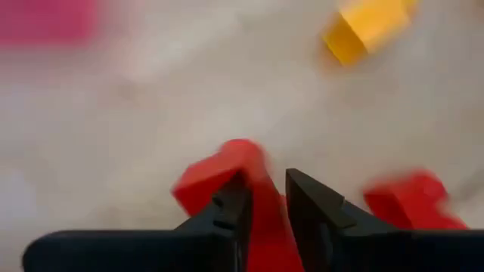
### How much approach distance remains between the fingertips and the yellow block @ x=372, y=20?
roughly 7.5 centimetres

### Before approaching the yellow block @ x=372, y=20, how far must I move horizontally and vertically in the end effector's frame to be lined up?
7.2 centimetres right, 7.4 centimetres up

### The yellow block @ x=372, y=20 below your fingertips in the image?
no

